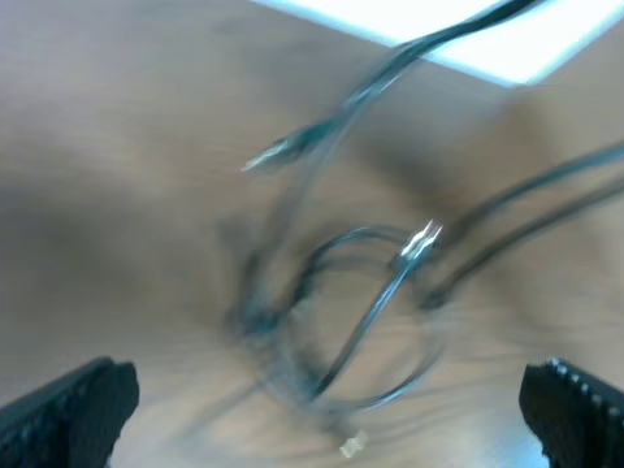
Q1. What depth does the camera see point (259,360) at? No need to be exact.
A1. 38cm

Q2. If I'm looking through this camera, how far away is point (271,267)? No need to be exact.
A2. 43cm

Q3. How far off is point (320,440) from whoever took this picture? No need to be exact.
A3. 38cm

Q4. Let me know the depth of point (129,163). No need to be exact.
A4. 40cm

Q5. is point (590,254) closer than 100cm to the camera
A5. Yes

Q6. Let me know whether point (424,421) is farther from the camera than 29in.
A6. No

